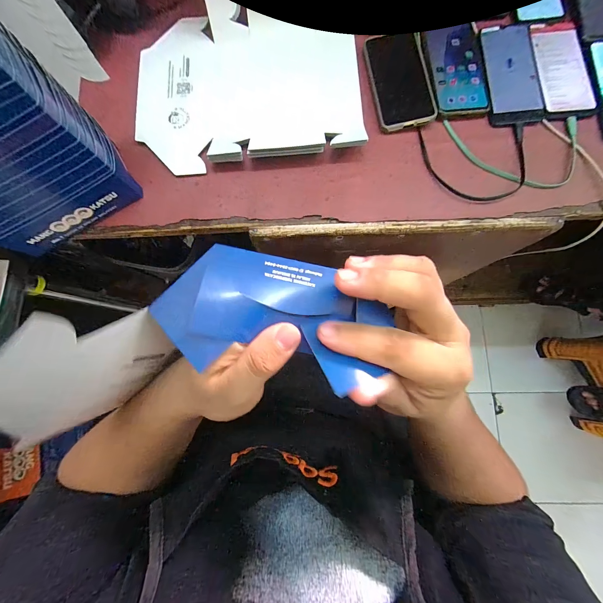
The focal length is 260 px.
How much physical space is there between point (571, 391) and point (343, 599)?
1.18 m

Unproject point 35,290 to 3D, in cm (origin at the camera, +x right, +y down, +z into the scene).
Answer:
(-47.9, -2.0, 46.7)

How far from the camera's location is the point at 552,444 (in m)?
1.16

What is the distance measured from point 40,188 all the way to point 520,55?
0.69 m

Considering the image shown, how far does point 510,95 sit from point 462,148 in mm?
114

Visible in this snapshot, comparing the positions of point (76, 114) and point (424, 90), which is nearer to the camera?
point (76, 114)

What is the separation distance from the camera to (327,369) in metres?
0.15

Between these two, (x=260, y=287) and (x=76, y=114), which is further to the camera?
(x=76, y=114)

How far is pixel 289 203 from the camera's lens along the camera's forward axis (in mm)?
374

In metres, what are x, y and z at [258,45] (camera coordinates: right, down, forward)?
(-0.073, -0.434, 0.440)

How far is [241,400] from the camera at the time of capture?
15.7 cm

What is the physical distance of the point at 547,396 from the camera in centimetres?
111.0

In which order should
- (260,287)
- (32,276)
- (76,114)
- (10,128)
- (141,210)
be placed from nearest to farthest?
(260,287) → (10,128) → (76,114) → (141,210) → (32,276)

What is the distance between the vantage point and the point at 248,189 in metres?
0.38

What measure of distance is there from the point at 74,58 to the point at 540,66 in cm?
64.3

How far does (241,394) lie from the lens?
0.507 ft

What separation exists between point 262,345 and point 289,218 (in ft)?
0.86

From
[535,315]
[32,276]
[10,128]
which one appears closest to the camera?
[10,128]

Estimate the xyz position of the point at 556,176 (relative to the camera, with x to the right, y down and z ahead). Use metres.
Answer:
(0.361, -0.177, 0.368)

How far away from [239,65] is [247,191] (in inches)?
9.94

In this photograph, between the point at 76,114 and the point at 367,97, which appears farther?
the point at 367,97

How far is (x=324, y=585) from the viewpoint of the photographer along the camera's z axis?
0.19 meters

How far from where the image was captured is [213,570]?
18.9 centimetres
